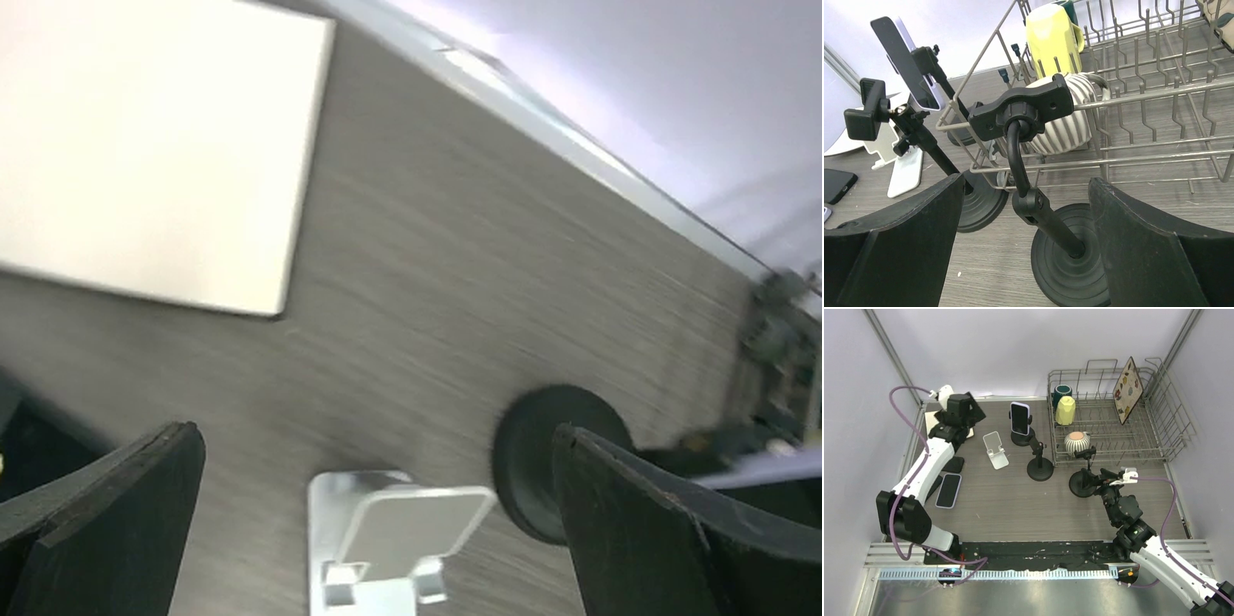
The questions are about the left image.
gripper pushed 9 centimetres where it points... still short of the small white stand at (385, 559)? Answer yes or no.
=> no
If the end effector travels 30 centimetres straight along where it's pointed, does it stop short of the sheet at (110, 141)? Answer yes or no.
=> no
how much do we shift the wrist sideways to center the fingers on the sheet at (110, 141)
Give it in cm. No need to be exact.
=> It comes to 16 centimetres left.
